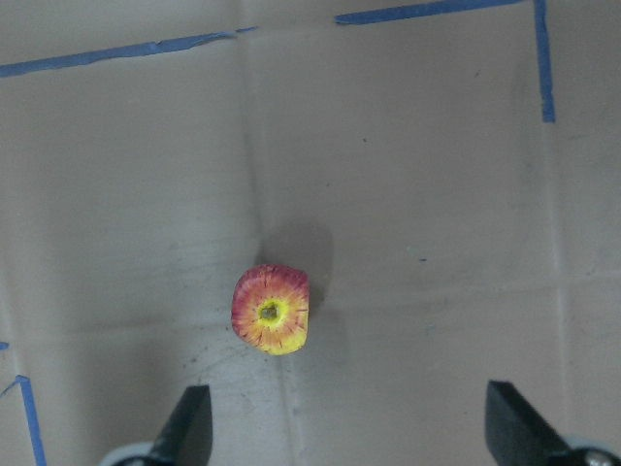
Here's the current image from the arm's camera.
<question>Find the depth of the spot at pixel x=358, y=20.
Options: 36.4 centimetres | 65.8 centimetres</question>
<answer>36.4 centimetres</answer>
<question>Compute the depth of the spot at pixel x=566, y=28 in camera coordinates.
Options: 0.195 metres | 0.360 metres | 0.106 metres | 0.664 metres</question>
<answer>0.360 metres</answer>
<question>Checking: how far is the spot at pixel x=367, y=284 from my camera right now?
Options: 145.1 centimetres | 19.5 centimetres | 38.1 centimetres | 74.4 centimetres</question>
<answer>38.1 centimetres</answer>
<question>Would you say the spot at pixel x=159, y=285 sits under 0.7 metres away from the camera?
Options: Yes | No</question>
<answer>Yes</answer>
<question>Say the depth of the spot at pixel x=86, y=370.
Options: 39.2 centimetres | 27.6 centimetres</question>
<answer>39.2 centimetres</answer>
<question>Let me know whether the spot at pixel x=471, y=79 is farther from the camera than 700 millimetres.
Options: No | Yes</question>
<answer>No</answer>
